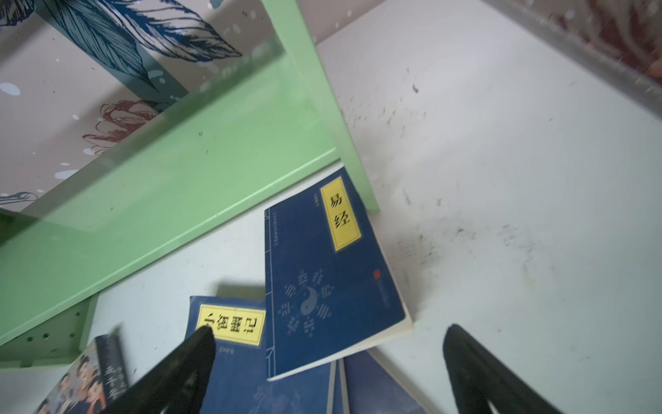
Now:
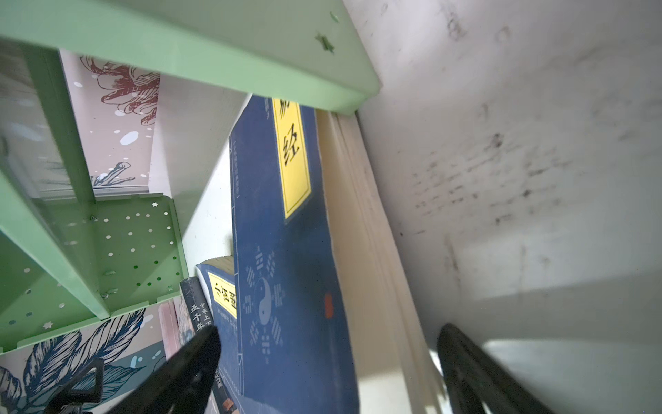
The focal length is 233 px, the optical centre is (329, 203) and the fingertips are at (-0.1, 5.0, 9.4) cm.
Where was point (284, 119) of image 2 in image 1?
[336, 208]
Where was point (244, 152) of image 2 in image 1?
[286, 220]
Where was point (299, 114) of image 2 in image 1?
[350, 207]
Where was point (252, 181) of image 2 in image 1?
[296, 235]
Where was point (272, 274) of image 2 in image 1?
[322, 279]
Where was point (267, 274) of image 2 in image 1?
[312, 284]
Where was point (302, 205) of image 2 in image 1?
[352, 243]
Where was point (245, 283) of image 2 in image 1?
[282, 296]
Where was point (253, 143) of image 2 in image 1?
[299, 216]
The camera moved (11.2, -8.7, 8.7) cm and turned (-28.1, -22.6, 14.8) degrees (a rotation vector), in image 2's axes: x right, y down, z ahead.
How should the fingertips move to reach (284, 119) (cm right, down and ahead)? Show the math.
Same point in image 1: (336, 208)
Lens distortion: small
Corrected for the turn = (336, 208) rotated by (28.1, 22.6, -14.8) degrees = (427, 62)
Disparity in x = 427 - 284 = 143 px
Pixels from centre = 427 - 329 = 98 px
Depth = (focal length * move right - pixels from centre * move ahead) / disparity = (233 * 11.2 - 98 * 8.7) / 143 = (2609.6 - 852.6) / 143 = 1757 / 143 = 12.3 cm
Right of the camera ~ -2.4 cm
Down from the camera ~ -4.2 cm
Offset = (right, down, depth) - fingertips = (-2.4, -4.2, 12.3) - (-0.1, 5.0, 9.4) = (-2.3, -9.2, 2.9) cm
Between the fingers? no
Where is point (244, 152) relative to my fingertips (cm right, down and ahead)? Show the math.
Same point in image 1: (286, 220)
Lens distortion: small
Corrected for the turn = (286, 220) rotated by (28.1, 22.6, -14.8) degrees = (370, 98)
Disparity in x = 370 - 244 = 126 px
Pixels from centre = 370 - 329 = 41 px
Depth = (focal length * move right - pixels from centre * move ahead) / disparity = (233 * 11.2 - 41 * 8.7) / 126 = (2609.6 - 356.7) / 126 = 2252.9 / 126 = 17.9 cm
Right of the camera ~ -6.6 cm
Down from the camera ~ -3.7 cm
Offset = (right, down, depth) - fingertips = (-6.6, -3.7, 17.9) - (-0.1, 5.0, 9.4) = (-6.5, -8.7, 8.5) cm
Between the fingers? no
